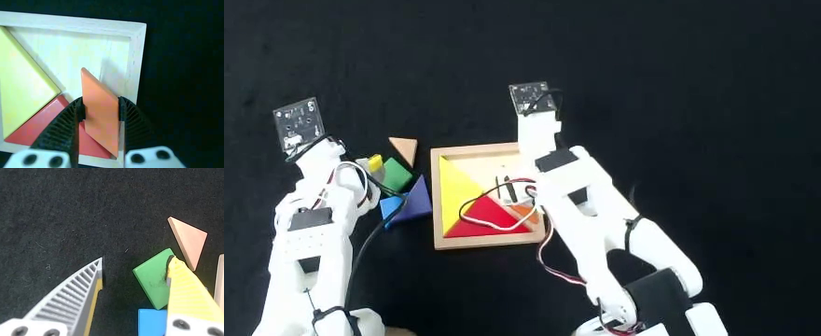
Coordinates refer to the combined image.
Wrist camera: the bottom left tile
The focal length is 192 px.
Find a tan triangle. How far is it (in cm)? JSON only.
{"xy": [189, 241], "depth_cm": 16.4}
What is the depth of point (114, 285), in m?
0.154
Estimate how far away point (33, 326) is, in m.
0.072
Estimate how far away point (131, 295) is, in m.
0.153
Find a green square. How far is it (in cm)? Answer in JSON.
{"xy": [150, 276], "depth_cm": 15.1}
